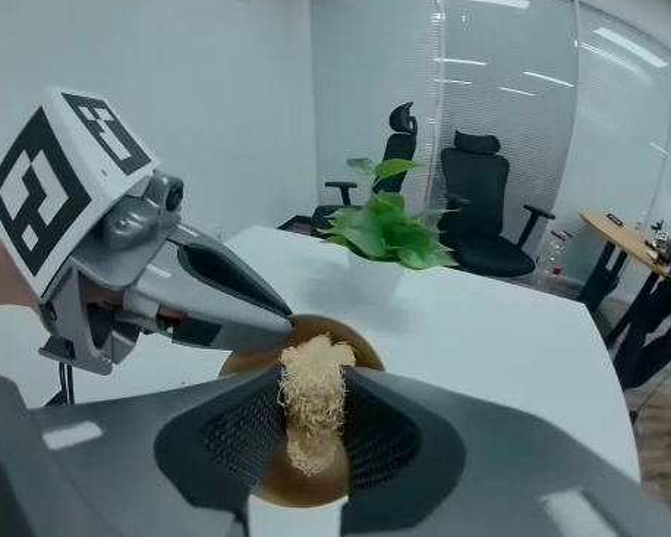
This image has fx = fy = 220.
The camera is separated from the spot at x=424, y=85 by 1.311 m.
Of the spot at x=274, y=166 and the spot at x=391, y=235, the one nearer the lens is the spot at x=391, y=235.
In this image, the depth of the spot at x=402, y=235 is roughly 0.306 m.
The spot at x=295, y=288 appears at a camera distance of 0.408 m.
